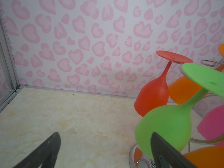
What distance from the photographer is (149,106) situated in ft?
0.890

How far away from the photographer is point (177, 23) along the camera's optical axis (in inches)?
19.64

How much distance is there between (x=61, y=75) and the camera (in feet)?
1.622

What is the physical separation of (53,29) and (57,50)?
8.3 centimetres

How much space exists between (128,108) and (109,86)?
16.9 cm

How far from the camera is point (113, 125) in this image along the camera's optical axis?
42.9cm

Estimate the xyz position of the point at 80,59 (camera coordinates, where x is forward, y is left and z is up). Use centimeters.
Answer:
(47.7, 16.4, 12.0)

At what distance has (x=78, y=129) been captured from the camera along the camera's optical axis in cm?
36.3

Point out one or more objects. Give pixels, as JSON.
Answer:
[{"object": "green glass", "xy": [167, 125]}]

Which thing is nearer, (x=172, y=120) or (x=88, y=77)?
(x=172, y=120)

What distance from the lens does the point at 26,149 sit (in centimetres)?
26.3

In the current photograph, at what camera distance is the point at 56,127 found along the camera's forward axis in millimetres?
342

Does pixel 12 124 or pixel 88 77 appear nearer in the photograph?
pixel 12 124

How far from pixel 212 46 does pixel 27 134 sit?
0.995 meters

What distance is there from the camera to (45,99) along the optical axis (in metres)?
0.428

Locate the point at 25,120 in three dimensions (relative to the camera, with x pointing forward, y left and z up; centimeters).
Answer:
(32.6, 32.5, -12.7)

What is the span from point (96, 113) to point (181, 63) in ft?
1.218

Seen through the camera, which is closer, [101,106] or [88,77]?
[101,106]
